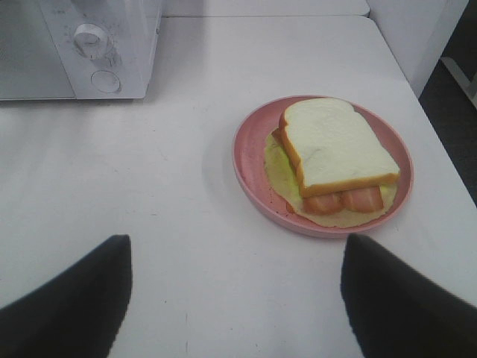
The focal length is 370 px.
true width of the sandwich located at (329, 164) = 12.9 centimeters
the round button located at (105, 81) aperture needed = 3.6 centimeters
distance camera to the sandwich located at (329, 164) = 39.8 centimeters
